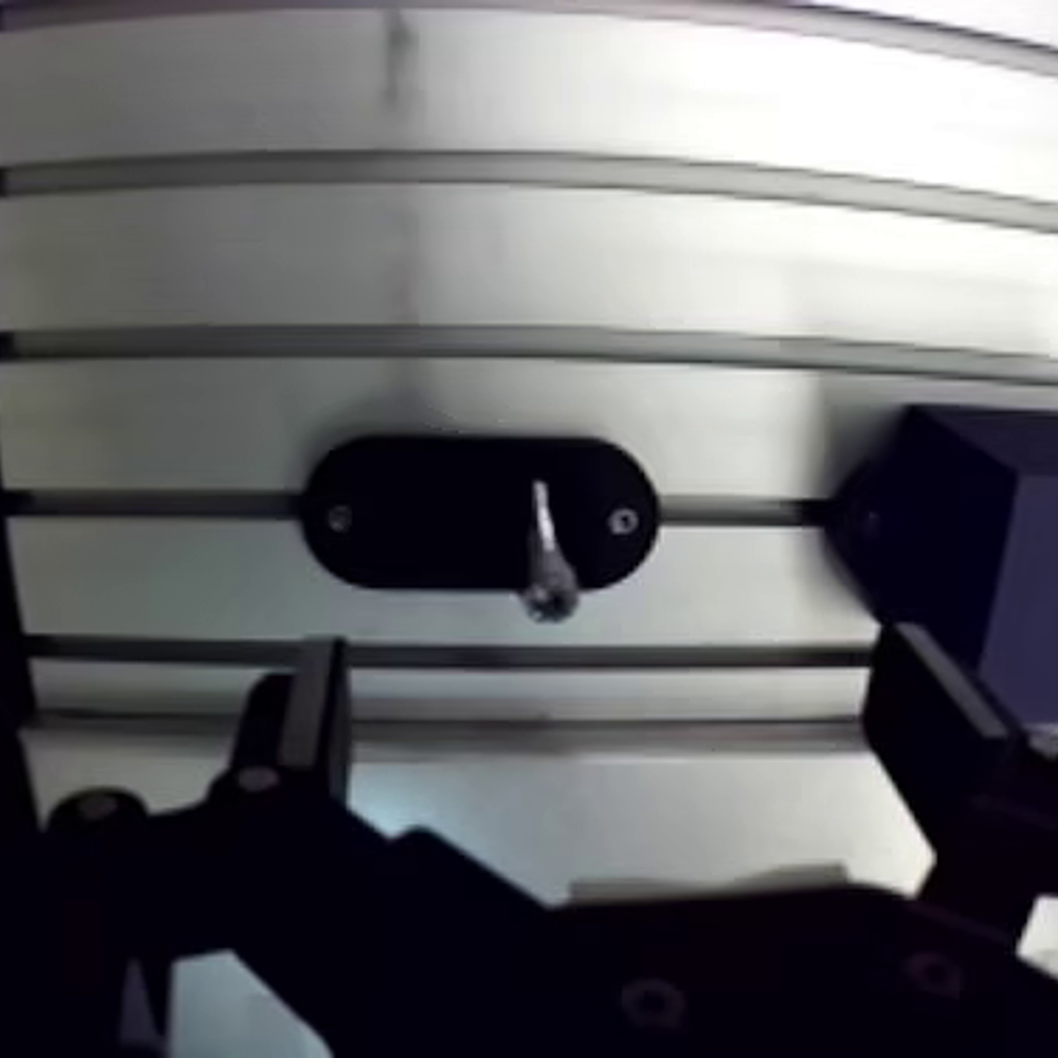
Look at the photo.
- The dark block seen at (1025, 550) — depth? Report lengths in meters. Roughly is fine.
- Maybe 0.25m.
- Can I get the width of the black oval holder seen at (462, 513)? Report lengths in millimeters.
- About 43mm across.
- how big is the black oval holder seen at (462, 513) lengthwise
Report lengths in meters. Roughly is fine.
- I'd guess 0.10m.
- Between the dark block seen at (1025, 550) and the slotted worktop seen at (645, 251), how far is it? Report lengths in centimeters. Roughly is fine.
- approx 13cm
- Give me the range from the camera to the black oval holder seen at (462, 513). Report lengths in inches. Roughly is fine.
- Depth: 12in.
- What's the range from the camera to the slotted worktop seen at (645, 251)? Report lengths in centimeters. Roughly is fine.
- It's about 29cm away.
